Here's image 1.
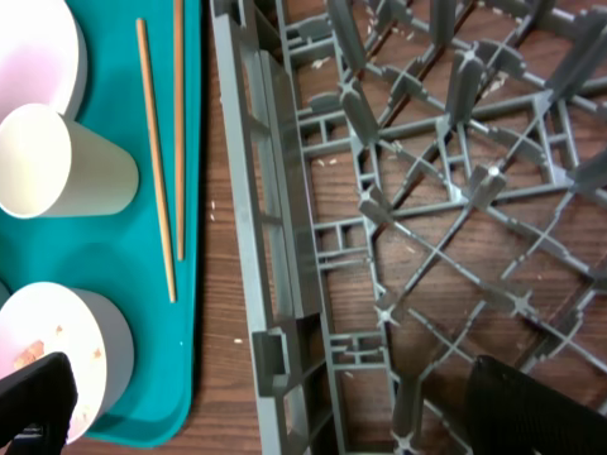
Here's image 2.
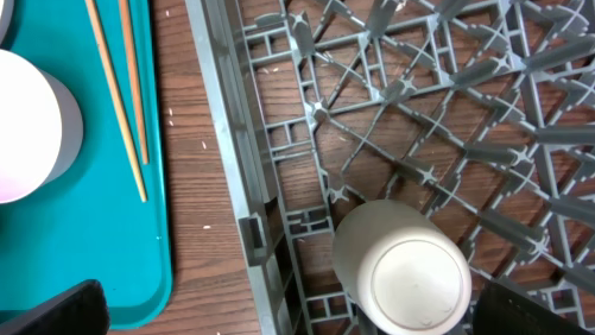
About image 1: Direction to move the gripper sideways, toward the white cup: left.
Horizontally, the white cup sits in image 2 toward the right.
